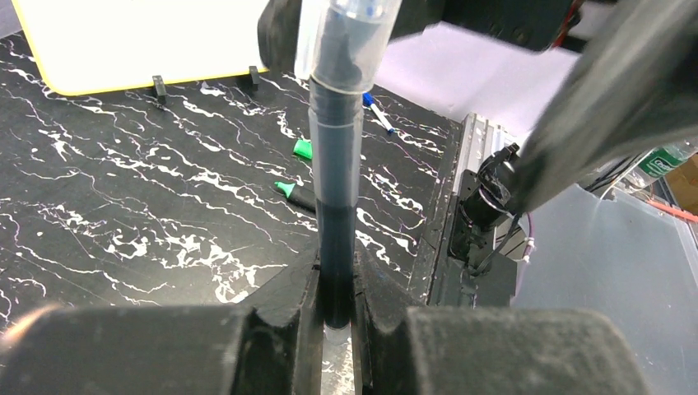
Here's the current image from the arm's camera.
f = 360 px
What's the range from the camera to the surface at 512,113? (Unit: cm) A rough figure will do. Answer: 76 centimeters
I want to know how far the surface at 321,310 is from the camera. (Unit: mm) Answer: 113 millimeters
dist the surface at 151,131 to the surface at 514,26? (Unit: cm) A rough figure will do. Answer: 52 centimeters
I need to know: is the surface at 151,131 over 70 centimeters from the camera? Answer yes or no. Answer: no
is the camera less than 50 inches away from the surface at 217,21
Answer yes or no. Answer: yes
